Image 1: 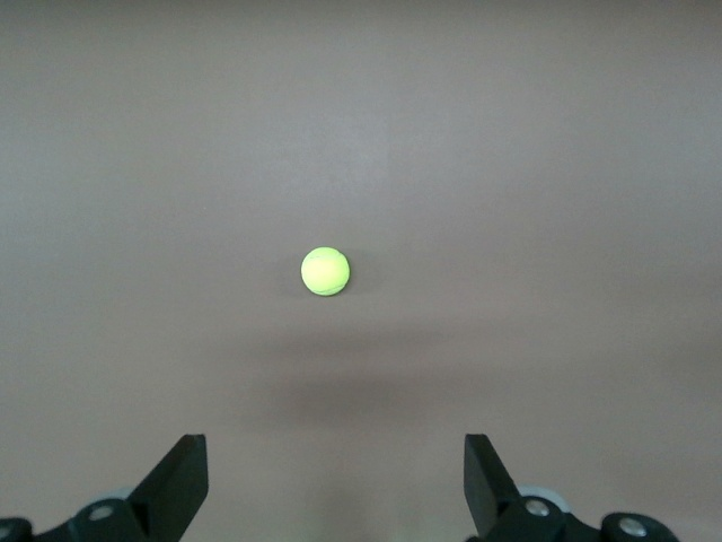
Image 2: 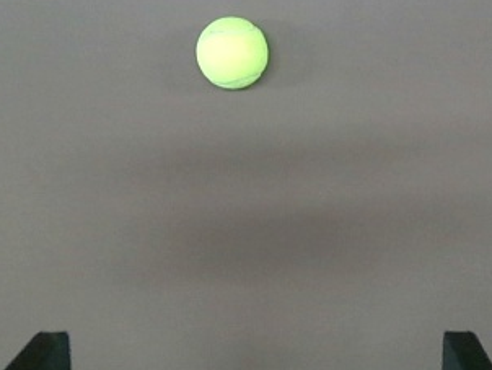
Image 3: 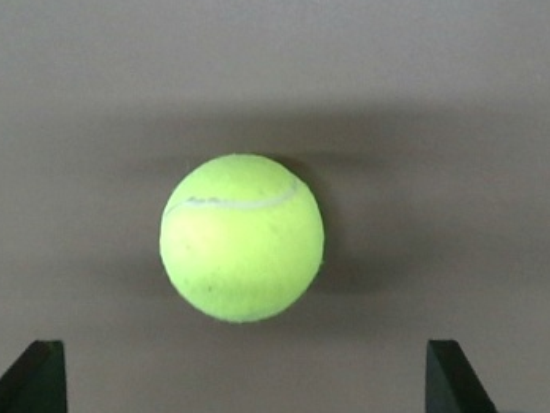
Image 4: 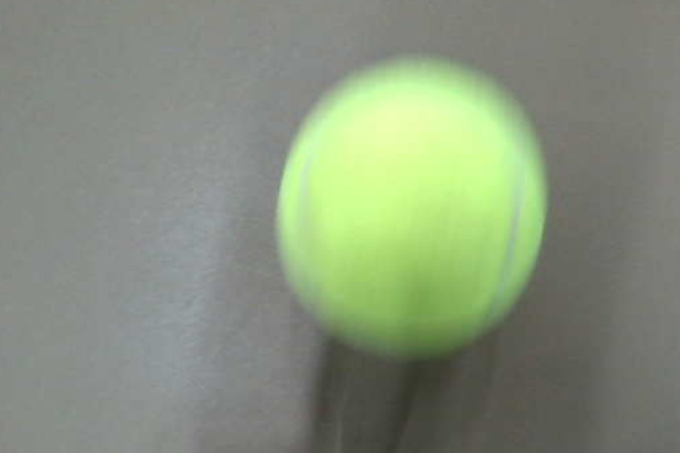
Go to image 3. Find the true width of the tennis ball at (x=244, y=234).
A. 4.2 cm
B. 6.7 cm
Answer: B
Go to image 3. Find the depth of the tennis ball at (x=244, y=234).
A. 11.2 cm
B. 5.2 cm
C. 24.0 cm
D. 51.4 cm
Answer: C
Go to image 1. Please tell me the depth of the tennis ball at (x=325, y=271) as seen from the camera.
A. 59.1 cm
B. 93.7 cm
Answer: A
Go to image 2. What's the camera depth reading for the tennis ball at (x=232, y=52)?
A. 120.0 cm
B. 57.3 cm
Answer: B
